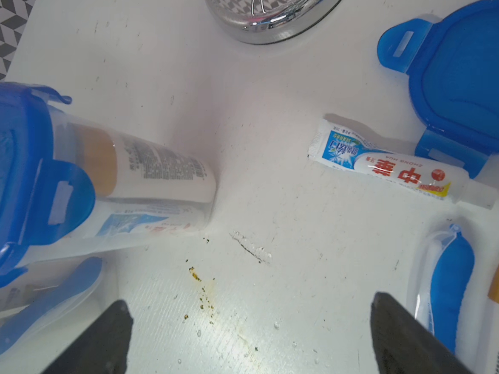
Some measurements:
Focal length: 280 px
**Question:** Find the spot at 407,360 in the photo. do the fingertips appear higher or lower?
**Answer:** The fingertips are higher in the photo.

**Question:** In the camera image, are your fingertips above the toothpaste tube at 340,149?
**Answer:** No.

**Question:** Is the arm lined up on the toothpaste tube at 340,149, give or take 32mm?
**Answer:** No

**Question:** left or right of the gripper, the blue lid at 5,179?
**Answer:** The answer is left.

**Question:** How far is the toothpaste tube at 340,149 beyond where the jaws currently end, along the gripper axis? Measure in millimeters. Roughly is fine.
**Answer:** Looks like 112mm.

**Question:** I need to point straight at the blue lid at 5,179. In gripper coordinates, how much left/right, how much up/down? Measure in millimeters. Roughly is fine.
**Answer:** Move 97mm to the left and 24mm up.

